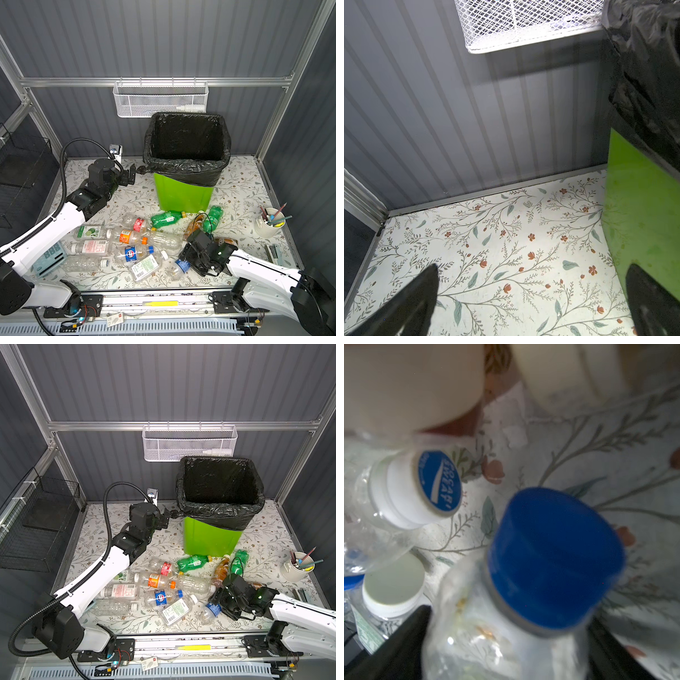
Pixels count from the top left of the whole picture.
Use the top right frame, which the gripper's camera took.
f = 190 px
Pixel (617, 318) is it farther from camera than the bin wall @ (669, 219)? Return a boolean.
True
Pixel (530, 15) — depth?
0.220 metres
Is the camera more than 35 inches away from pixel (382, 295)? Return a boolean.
False
